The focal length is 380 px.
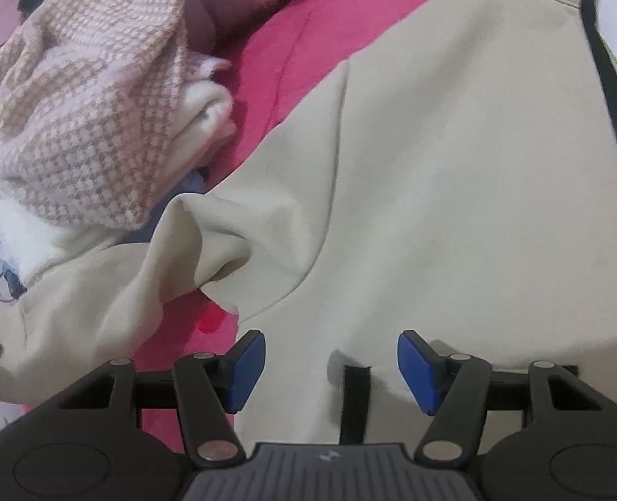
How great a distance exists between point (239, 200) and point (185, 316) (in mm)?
110

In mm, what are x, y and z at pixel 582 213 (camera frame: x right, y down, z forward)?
(107, -16, 122)

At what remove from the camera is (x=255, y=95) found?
0.32 m

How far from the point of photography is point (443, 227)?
0.526 ft

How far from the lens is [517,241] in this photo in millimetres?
137

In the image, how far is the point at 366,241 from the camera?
184mm

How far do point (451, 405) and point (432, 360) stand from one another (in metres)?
0.03

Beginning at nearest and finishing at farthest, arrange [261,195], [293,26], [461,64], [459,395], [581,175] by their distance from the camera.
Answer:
[459,395] < [581,175] < [461,64] < [261,195] < [293,26]

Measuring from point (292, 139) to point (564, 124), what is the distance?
0.15 m

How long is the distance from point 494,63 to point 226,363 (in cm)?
17.9

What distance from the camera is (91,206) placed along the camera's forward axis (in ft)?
0.92

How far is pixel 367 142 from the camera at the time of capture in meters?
0.19

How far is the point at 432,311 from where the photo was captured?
15.3cm

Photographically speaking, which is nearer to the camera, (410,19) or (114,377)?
(114,377)

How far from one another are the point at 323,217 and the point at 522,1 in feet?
0.54

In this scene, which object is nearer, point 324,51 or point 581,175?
point 581,175

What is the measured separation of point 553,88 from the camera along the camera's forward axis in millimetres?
138

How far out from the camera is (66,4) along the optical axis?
0.956 feet

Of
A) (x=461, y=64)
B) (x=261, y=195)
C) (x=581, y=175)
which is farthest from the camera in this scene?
(x=261, y=195)

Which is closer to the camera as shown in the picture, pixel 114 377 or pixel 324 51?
pixel 114 377

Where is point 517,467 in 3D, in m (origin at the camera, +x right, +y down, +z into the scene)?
(0.034, 0.035, 0.048)

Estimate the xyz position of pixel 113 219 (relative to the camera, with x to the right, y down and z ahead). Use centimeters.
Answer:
(-16.5, -2.7, 29.3)

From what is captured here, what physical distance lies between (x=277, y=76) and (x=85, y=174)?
0.18 meters
